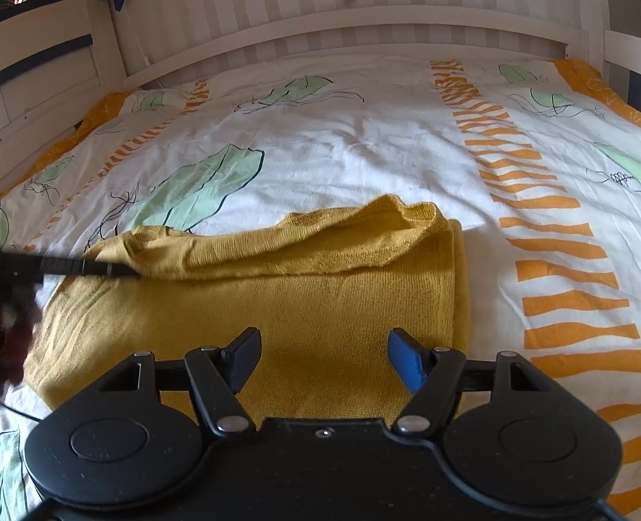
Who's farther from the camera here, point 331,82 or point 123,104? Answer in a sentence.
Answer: Between point 123,104 and point 331,82, the one that lies farther from the camera is point 123,104.
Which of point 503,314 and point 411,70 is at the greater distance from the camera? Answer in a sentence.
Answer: In this photo, of point 503,314 and point 411,70, the more distant one is point 411,70.
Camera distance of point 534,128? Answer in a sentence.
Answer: In this image, the depth of point 534,128 is roughly 34.1cm.
